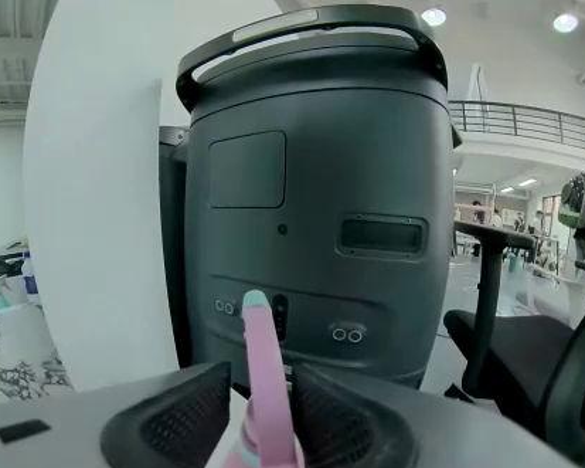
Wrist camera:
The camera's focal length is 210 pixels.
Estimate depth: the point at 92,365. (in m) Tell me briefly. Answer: I'd say 0.247 meters.
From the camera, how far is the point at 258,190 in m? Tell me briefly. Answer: It's 0.337 meters away.
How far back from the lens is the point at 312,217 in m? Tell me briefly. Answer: The depth is 0.313 meters.
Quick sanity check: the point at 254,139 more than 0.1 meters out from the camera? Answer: Yes
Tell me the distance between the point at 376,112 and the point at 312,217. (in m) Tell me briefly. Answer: approx 0.176 meters
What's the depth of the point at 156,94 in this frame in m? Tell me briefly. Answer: Roughly 0.327 meters.
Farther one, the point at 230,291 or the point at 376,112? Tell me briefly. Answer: The point at 230,291, it's more distant.
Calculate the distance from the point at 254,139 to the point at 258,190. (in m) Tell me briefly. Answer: Somewhere around 0.085 meters.
